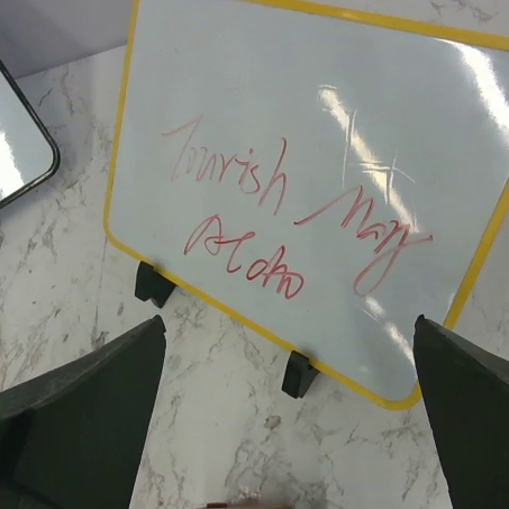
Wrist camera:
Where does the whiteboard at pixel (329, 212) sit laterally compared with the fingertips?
Probably 2.5cm right.
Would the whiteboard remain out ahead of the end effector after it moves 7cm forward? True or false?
true
